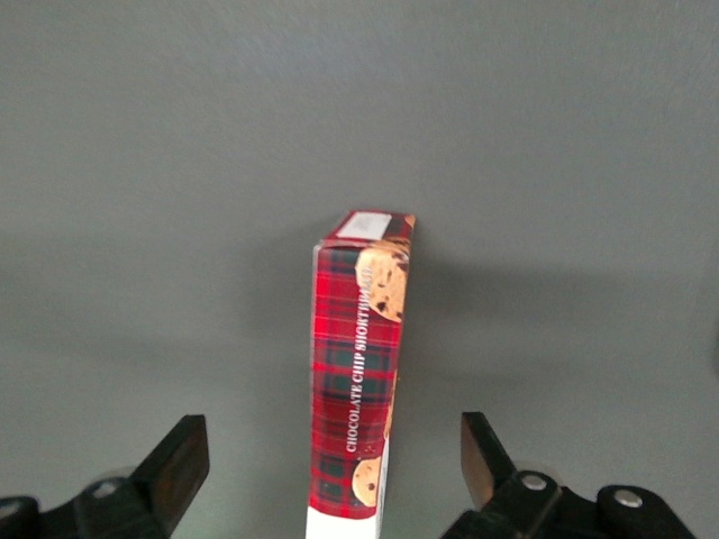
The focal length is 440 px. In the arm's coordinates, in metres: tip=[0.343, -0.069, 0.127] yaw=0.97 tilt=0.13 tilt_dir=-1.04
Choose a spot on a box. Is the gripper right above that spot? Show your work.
Box: at (363, 258)
Spot straight below the gripper: (338, 375)
Offset right in the picture ~ 0.012 m
Offset up in the picture ~ 0.053 m
Picture right, in the arm's axes = (cos(yaw), sin(yaw)) = (cos(0.97), sin(0.97)) = (0.565, 0.825)
Picture up, in the arm's axes = (-sin(yaw), cos(yaw)) = (-0.825, 0.565)
Move = offset right * picture right + offset up * picture up = 0.012 * (0.565, 0.825) + 0.053 * (-0.825, 0.565) = (-0.037, 0.040) m
New position = tip + move = (0.343, -0.069) + (-0.037, 0.040) = (0.306, -0.029) m
Distance to move = sqrt((-0.037)**2 + 0.040**2) = 0.054 m
Lined up (within 0.02 m)? 0.054 >= 0.02, so no
